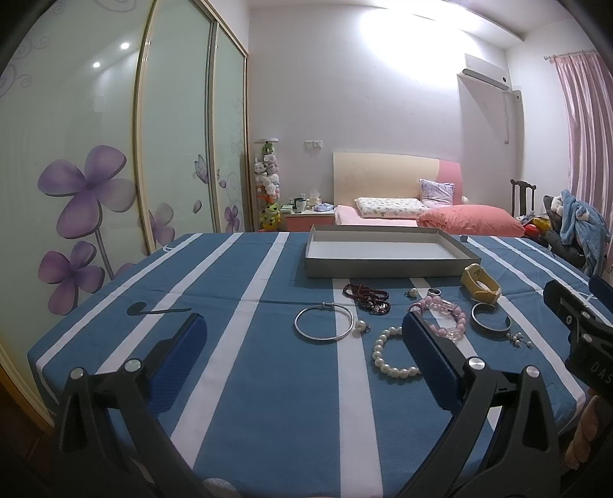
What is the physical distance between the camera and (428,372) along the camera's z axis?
0.075m

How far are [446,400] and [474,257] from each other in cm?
41.2

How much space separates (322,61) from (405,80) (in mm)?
927

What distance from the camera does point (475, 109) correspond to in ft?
6.220

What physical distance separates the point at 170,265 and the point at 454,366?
0.505m

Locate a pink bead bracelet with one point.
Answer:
(441, 316)

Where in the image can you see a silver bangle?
[324,322]

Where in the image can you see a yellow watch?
[481, 287]

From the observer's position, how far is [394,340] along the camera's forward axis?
0.235 m

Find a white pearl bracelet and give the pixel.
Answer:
(387,358)

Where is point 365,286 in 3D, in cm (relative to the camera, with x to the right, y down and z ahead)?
(8.7, 5.4, 33.5)

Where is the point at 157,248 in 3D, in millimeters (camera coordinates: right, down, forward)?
(-723, -10, 979)

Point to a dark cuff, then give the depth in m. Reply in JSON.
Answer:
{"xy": [490, 326], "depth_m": 0.227}

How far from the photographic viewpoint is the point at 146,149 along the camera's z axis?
0.823 metres

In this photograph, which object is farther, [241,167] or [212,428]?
[241,167]

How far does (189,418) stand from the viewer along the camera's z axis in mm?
142

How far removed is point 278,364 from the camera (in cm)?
21.2

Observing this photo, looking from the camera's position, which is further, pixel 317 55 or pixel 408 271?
pixel 317 55

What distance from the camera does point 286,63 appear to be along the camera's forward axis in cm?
193.0

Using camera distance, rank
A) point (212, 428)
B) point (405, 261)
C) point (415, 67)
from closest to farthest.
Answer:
point (212, 428) → point (405, 261) → point (415, 67)

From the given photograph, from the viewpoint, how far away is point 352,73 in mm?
1933

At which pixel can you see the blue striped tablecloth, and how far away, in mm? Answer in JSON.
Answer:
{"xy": [245, 345], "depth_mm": 237}

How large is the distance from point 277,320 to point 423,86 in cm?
282.4
